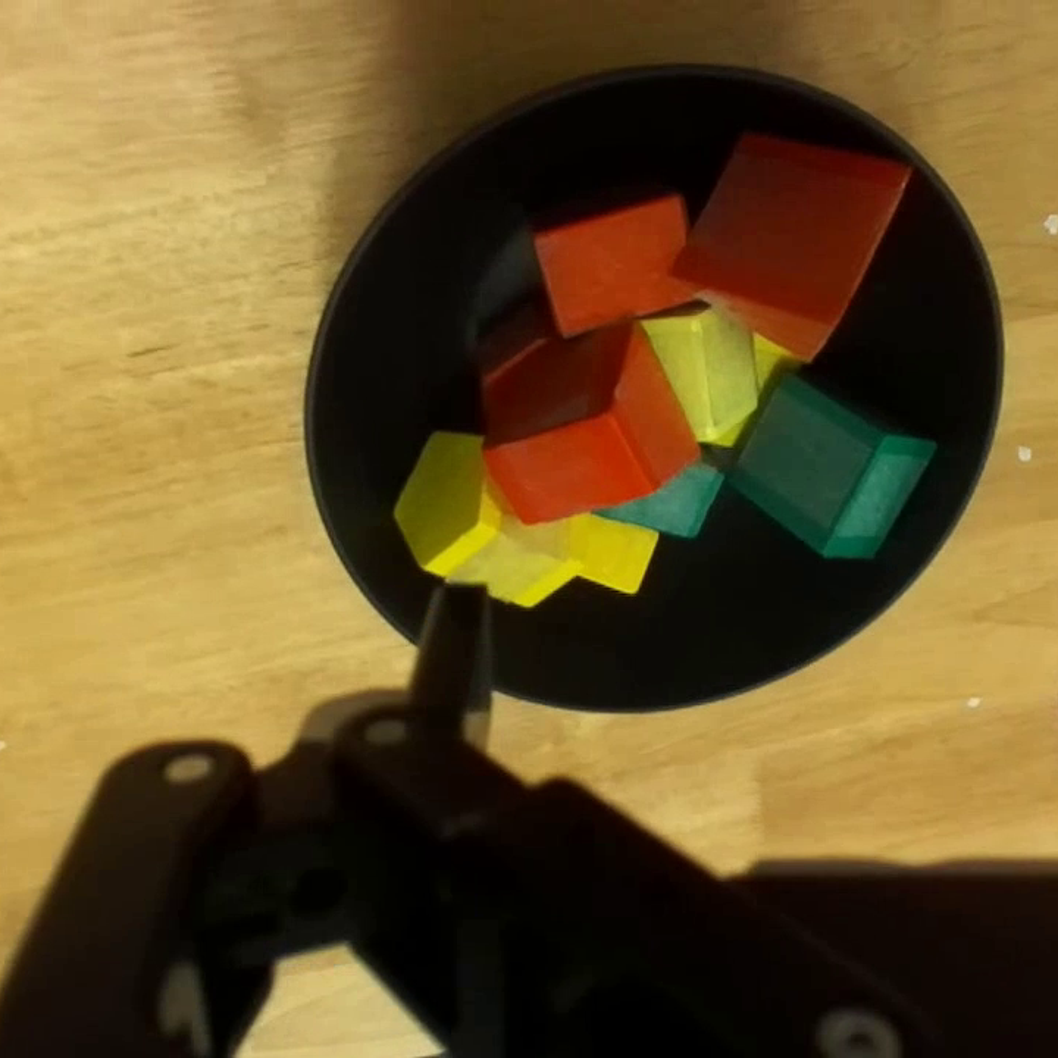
Is the large red block @ (609, 252) less than 2 centimeters wide from edge to edge? Reply YES or NO.
NO
The large red block @ (609, 252) is where the green block @ (830, 472) has to end up. Which way does it move, left or right?
left
Could you work out how the green block @ (830, 472) must move to reach the yellow block @ (700, 340), in terms of the camera's left/right, up/down and forward/back? Measure in centimetres.
left 3.7 centimeters, then up 3.2 centimeters, then back 1.6 centimeters
Would a finger opening of 2 centimeters be wide enough for the green block @ (830, 472)? Reply YES or NO.
NO
With respect to the large red block @ (609, 252), does the green block @ (830, 472) appear down or up in the frame?
down
